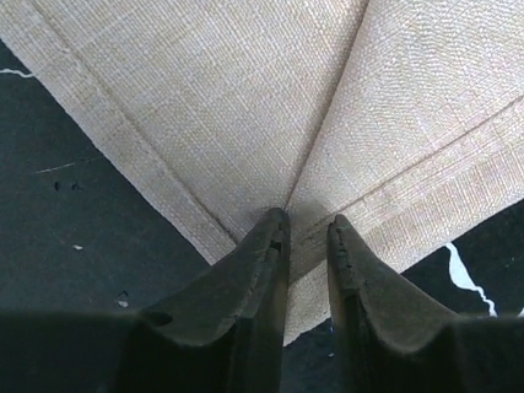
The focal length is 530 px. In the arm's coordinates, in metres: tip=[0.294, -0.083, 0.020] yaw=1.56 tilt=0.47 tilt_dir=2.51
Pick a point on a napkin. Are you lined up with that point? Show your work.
Napkin: pixel (393, 17)
Spot straight below the gripper: (305, 220)
Error right in the image: about 0.022 m
Error up in the image: about 0.055 m
Image right, in the arm's axes = (cos(yaw), sin(yaw)) = (cos(1.56), sin(1.56)) = (0.011, 1.000)
Image up, in the arm's axes = (-sin(yaw), cos(yaw)) = (-1.000, 0.011)
Move = error right * image right + error up * image up = 0.022 * (0.011, 1.000) + 0.055 * (-1.000, 0.011) = (-0.055, 0.023) m
New position = tip + move = (0.294, -0.083) + (-0.055, 0.023) = (0.239, -0.060) m
Distance to move = sqrt((-0.055)^2 + 0.023^2) = 0.060 m
Lined up (within 0.02 m)? 0.060 >= 0.02, so no
